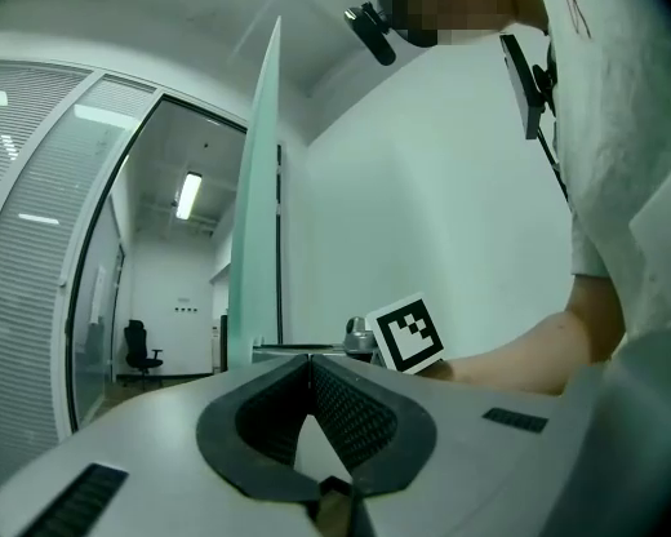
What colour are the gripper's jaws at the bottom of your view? The gripper's jaws are black.
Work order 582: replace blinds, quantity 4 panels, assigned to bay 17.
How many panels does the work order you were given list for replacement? The work order lists 4 panels.
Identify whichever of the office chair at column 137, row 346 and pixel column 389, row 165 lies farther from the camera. My answer is the office chair at column 137, row 346.
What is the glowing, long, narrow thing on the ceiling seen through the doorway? It is a ceiling light.
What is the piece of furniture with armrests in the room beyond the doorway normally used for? Sitting on.
